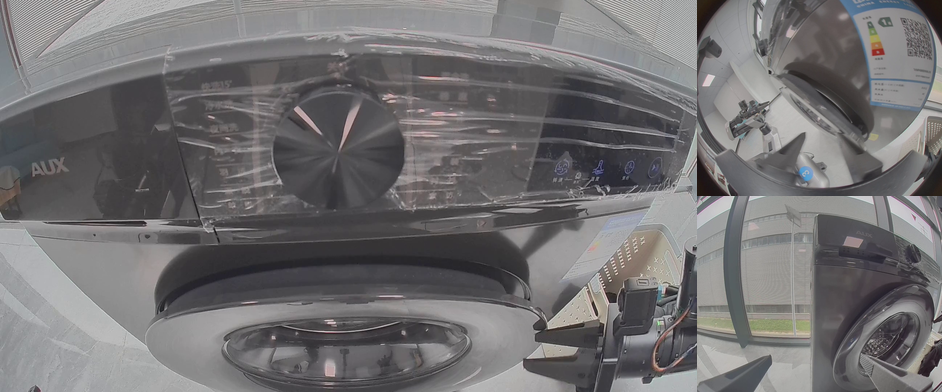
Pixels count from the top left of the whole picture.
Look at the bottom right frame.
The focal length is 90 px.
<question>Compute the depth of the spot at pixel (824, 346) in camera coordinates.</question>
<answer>23.0 cm</answer>
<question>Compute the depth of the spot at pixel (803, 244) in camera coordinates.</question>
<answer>79.1 cm</answer>
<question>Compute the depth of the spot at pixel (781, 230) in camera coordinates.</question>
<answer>74.5 cm</answer>
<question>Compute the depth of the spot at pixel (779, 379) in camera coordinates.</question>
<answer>46.8 cm</answer>
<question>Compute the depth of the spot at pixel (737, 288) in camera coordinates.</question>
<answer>71.5 cm</answer>
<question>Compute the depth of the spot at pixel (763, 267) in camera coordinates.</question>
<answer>78.3 cm</answer>
